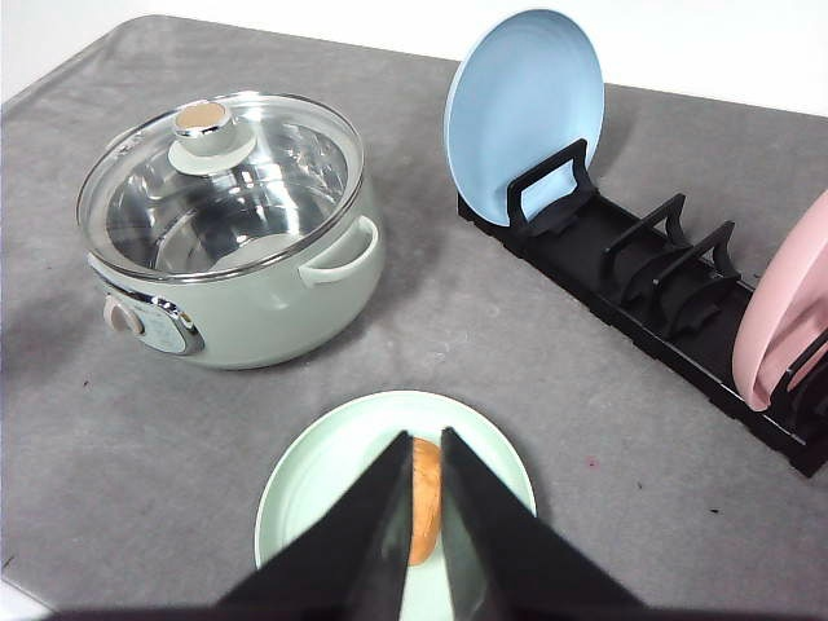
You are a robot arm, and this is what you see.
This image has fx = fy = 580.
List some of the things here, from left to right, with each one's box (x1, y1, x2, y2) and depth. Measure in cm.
- pot with glass lid: [78, 92, 384, 369]; 59.6 cm
- light green plate: [255, 391, 536, 621]; 46.6 cm
- orange toy food: [409, 437, 441, 565]; 43.0 cm
- light blue plate: [444, 9, 604, 226]; 57.9 cm
- black dish rack: [458, 140, 828, 476]; 51.2 cm
- pink plate: [732, 190, 828, 411]; 36.1 cm

